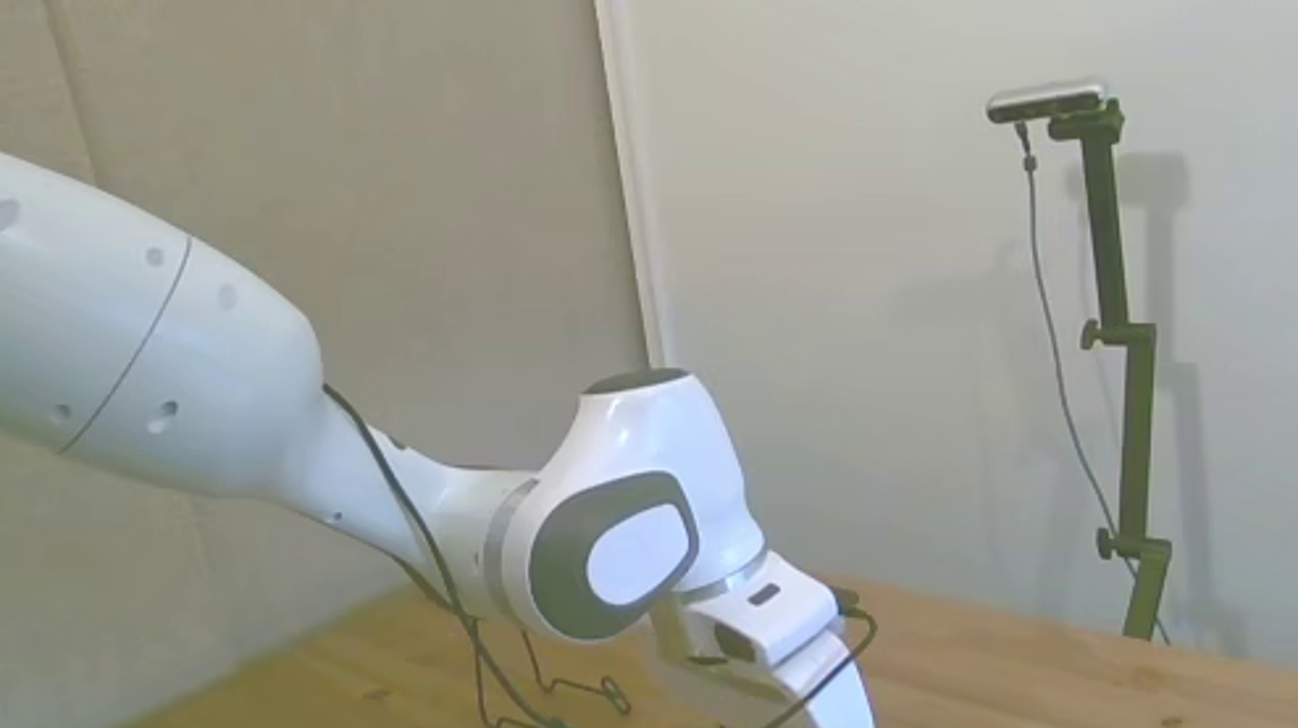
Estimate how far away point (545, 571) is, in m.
0.544
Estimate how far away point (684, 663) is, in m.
0.716
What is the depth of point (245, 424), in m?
0.434
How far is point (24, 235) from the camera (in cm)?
38.8
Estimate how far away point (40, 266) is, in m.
0.389
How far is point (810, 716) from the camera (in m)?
0.604
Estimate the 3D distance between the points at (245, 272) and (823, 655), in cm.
37.6
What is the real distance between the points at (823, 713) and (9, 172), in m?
0.476
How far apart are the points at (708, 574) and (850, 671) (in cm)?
10.3
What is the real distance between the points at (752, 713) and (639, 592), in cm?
15.3
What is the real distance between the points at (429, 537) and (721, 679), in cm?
21.1
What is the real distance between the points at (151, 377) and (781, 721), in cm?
40.9
